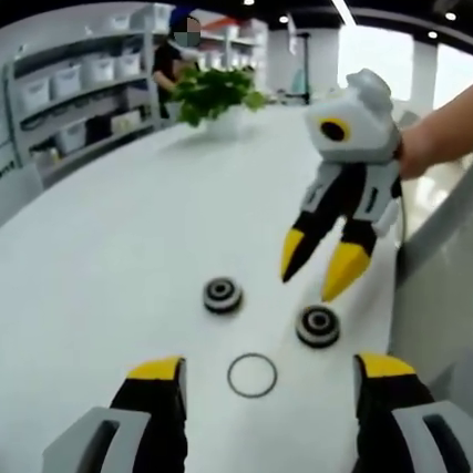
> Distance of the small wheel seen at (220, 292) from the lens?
24.4 centimetres
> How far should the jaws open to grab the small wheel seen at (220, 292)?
4.1 centimetres
